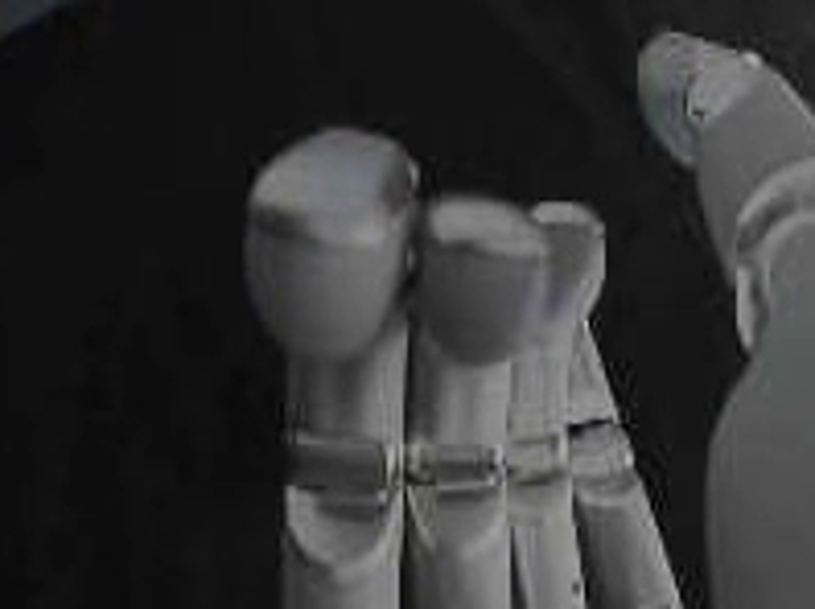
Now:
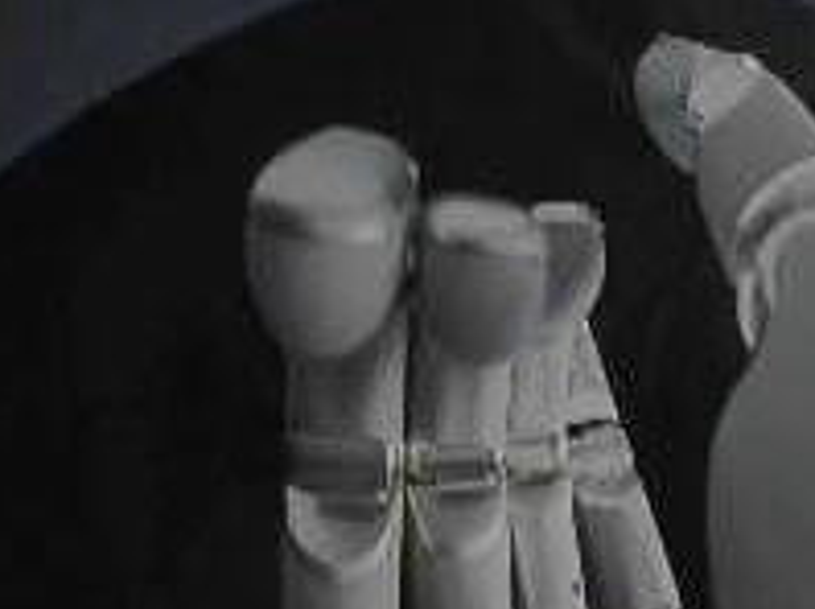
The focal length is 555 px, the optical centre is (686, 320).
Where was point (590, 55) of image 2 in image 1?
[531, 29]
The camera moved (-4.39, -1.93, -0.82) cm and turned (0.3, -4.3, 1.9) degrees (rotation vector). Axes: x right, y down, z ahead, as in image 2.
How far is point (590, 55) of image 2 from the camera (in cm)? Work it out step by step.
Match in image 1: (531, 29)
Lens distortion: too large to triangulate
Depth by eye ≈ 89.1 cm
